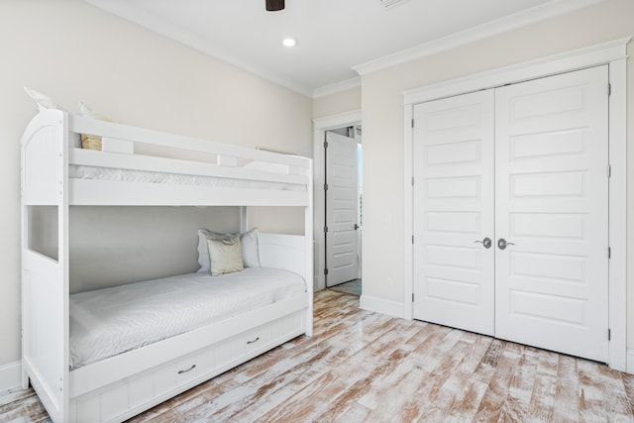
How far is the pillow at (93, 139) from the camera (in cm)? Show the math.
Edge pixels: (82, 102), (85, 149)
Real size ≈ 26.1 cm
Size in the image = sqrt((85 - 82)^2 + (149 - 102)^2) = 47 px
Focal length ≈ 320 px
Depth = focal length * real size / size in the image = 320 * 26.1 / 47 = 177.7 cm
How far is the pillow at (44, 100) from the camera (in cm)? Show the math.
Edge pixels: (24, 90), (60, 108)
Real size ≈ 23.5 cm
Size in the image = sqrt((60 - 24)^2 + (108 - 90)^2) = 40 px
Depth = focal length * real size / size in the image = 320 * 23.5 / 40 = 188.0 cm
